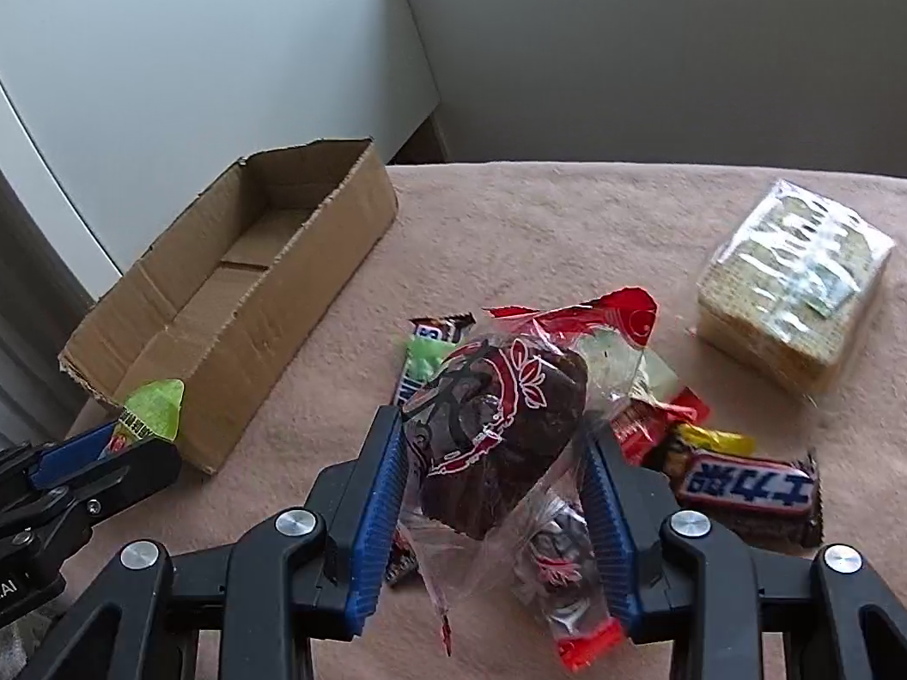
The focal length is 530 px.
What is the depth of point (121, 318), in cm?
33.9
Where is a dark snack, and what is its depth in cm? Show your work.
Pixel: (499, 414)
Edges: (420, 500), (558, 348)
Span in pixels = √((558 − 420)² + (500 − 348)²) = 205 px
True span ≈ 4.1 cm
Distance from the camera = focal length × true span / span in pixels = 530 × 4.1 / 205 = 10.6 cm
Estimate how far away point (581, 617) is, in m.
0.16
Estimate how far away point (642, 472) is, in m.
0.09
